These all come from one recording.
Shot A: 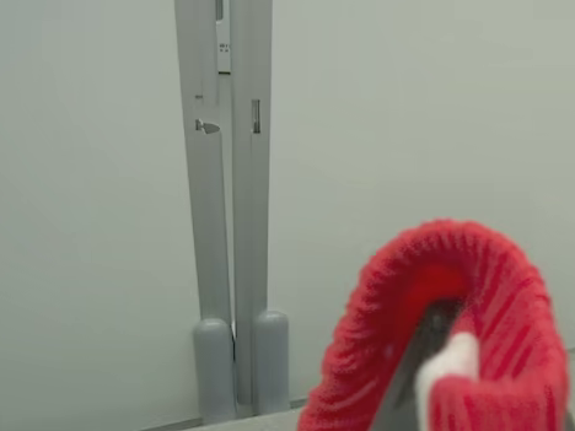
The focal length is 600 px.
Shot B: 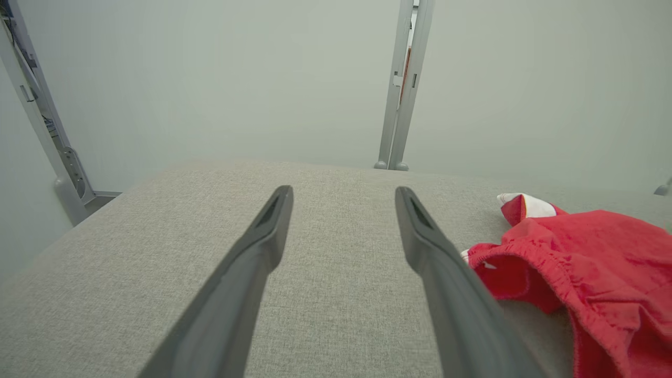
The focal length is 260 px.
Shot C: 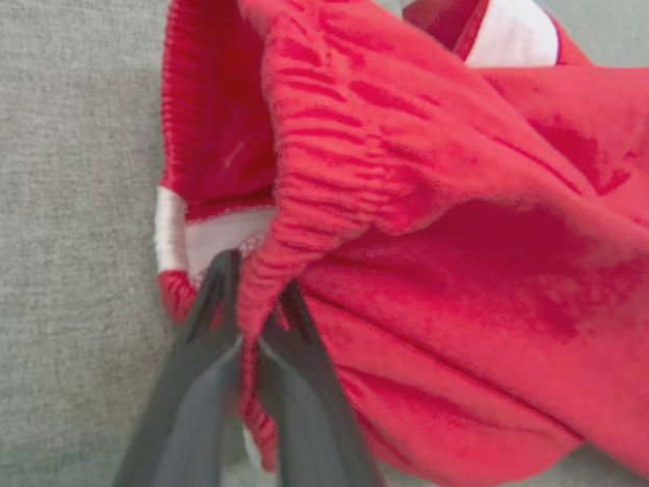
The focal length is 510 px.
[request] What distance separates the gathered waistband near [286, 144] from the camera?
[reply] approximately 8.2 cm
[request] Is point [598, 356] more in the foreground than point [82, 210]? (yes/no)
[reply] no
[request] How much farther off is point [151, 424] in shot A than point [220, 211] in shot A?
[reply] approximately 11.9 cm
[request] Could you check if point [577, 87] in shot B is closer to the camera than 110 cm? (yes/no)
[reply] yes
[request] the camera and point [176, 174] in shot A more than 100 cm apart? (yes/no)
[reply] no
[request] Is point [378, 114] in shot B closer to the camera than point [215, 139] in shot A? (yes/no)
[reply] no
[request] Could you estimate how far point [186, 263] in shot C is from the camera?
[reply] approximately 11.7 cm
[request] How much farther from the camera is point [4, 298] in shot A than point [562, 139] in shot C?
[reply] 51.3 cm
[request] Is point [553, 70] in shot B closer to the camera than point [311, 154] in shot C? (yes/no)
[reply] no
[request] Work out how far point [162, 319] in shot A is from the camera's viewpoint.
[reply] approximately 73.4 cm
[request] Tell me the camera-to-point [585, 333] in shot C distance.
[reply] approximately 14.5 cm
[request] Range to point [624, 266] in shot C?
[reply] approximately 13.9 cm
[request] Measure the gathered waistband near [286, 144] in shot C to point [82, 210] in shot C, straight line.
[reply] approximately 6.0 cm
